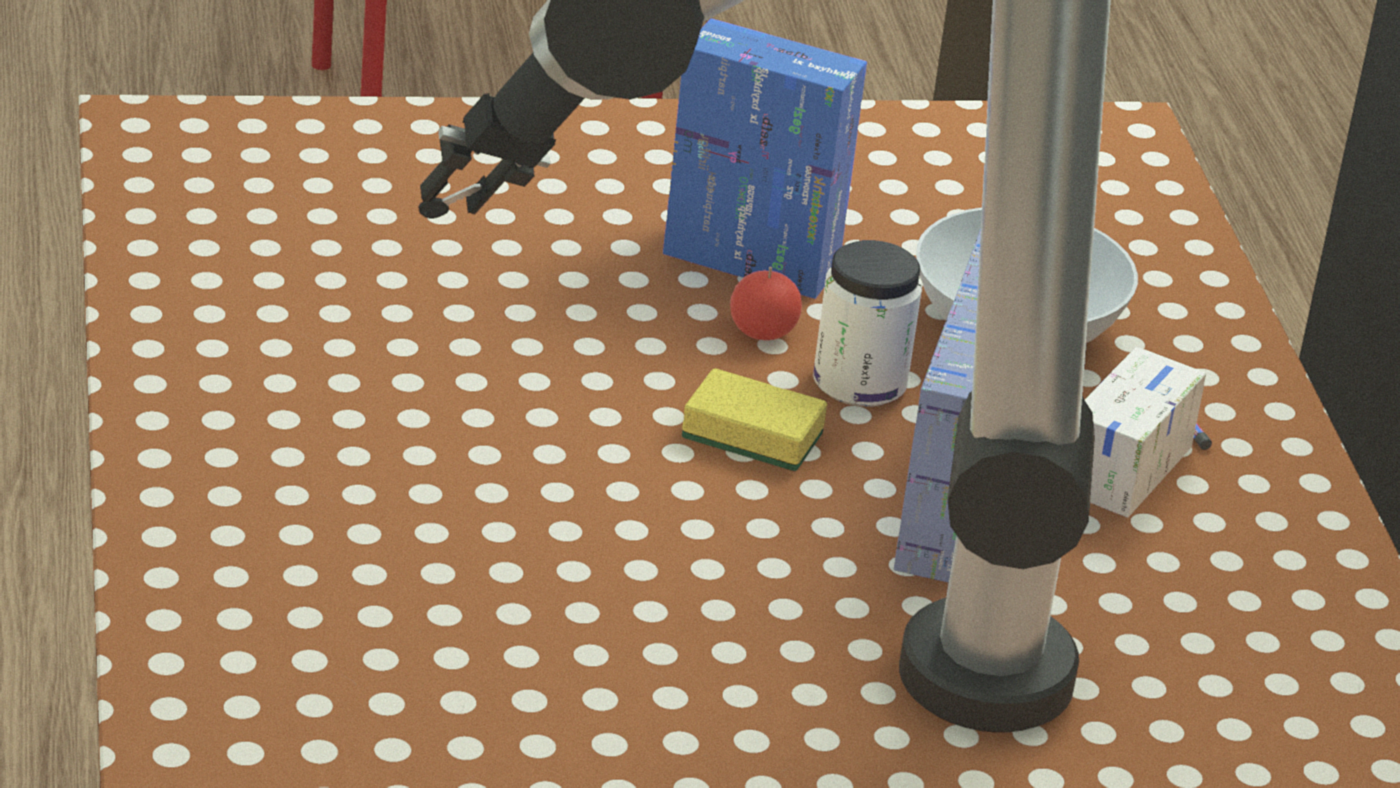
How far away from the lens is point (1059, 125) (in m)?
2.54

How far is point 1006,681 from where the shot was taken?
279.0 centimetres

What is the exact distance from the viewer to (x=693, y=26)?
245.1 centimetres

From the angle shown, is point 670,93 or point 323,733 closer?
point 323,733

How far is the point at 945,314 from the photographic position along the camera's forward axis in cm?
320.2

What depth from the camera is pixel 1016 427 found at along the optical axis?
2.67 meters

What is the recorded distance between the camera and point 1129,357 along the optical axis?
3105 millimetres

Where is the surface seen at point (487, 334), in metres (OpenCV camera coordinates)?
(-0.181, -0.051, 3.181)

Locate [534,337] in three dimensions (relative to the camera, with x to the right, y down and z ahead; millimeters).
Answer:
(-141, -48, 3184)

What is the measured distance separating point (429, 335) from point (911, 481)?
1.609 feet

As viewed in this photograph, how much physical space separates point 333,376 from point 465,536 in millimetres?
243

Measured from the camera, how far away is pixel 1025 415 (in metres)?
2.67

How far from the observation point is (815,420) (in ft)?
10.05

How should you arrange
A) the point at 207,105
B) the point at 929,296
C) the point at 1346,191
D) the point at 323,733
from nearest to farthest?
the point at 323,733 → the point at 929,296 → the point at 207,105 → the point at 1346,191

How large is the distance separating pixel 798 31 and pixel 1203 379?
2.48 metres

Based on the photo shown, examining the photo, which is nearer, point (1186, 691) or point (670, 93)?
point (1186, 691)

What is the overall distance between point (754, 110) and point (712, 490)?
0.37 m

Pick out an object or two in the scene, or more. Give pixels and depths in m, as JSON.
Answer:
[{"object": "key", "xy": [442, 205], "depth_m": 2.679}, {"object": "sponge", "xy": [754, 419], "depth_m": 3.054}]
